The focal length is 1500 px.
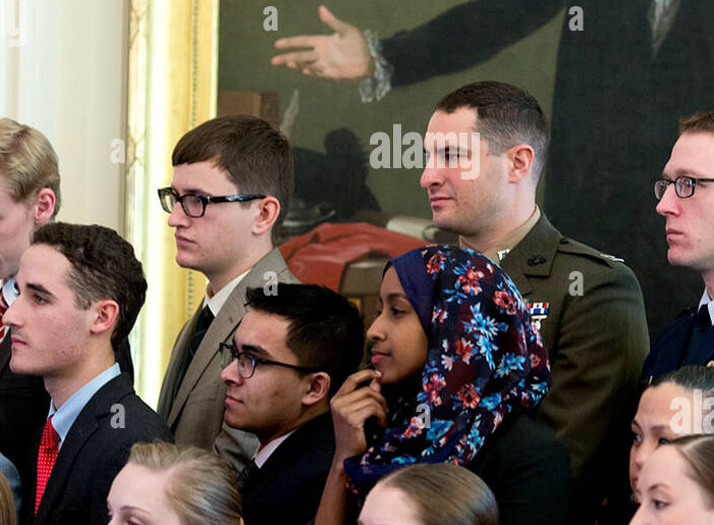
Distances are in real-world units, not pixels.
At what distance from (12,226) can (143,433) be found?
135cm

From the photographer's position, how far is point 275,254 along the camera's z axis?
4.47m

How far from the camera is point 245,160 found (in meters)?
4.51

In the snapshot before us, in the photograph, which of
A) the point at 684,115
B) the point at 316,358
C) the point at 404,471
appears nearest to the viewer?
the point at 404,471

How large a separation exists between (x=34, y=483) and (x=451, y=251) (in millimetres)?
1374

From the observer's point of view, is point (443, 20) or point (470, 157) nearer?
point (470, 157)

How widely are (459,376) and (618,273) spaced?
2.73 feet

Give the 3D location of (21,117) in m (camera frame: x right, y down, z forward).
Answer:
(-1.53, -0.66, 6.91)

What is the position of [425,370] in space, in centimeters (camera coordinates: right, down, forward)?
(17, 26, 364)

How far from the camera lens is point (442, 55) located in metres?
6.57

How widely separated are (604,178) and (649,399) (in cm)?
290

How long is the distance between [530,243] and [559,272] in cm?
13

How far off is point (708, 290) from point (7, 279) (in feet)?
7.47

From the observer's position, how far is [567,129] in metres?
6.46

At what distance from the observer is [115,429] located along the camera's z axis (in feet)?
12.5

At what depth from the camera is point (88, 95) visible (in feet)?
22.6

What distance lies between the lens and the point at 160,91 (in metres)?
6.72

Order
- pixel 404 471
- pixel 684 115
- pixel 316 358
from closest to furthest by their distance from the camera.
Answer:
pixel 404 471
pixel 316 358
pixel 684 115

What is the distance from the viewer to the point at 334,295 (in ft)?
13.7

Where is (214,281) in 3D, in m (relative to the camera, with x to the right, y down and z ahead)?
(-0.42, 0.06, 4.49)

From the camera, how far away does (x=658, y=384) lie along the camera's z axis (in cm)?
363

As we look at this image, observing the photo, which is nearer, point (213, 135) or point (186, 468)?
point (186, 468)

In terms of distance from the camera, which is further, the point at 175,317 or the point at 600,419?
the point at 175,317
